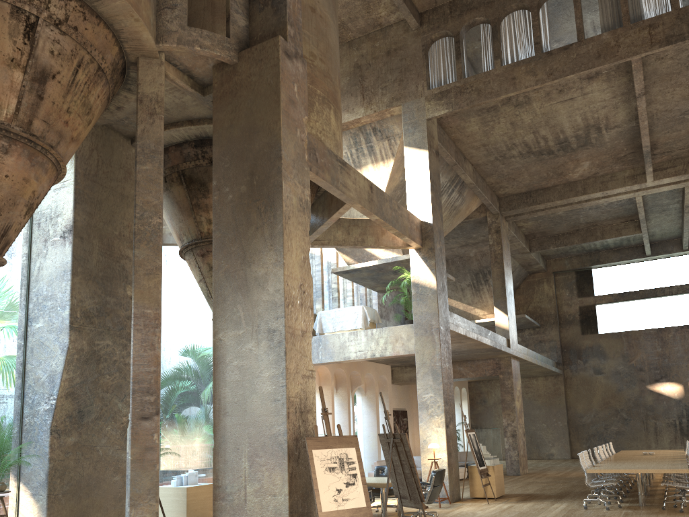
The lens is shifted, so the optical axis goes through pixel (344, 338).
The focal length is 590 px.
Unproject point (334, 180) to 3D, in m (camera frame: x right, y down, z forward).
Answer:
(-0.17, -2.70, 10.11)

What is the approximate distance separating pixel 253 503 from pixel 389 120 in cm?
1125

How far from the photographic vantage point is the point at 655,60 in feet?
42.4

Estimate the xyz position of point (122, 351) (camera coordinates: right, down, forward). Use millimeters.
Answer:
(-3409, 193, 9091)

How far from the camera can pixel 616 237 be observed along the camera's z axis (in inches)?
924

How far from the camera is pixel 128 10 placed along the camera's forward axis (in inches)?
262

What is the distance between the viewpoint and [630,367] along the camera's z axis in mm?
26344

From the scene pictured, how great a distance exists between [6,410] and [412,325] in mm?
36809

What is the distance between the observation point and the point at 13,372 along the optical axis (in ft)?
126

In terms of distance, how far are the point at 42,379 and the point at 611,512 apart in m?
9.63

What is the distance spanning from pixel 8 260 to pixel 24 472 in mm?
39540

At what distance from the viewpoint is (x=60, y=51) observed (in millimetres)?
6463

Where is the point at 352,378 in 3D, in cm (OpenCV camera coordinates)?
(25, 129, 1902)

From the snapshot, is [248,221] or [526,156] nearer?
[248,221]

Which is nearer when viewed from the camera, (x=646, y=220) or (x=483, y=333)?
(x=483, y=333)

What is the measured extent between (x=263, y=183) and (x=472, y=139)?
34.9 ft

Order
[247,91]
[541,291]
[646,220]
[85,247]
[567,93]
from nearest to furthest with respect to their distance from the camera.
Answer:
[247,91] < [85,247] < [567,93] < [646,220] < [541,291]

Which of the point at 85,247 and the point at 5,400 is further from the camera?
the point at 5,400

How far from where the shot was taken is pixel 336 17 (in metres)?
11.3

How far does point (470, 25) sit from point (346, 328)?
25.6 ft

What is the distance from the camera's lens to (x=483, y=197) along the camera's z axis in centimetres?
1891

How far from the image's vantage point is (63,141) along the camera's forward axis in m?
6.97

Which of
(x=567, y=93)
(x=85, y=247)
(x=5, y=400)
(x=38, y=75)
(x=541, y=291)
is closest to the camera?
(x=38, y=75)
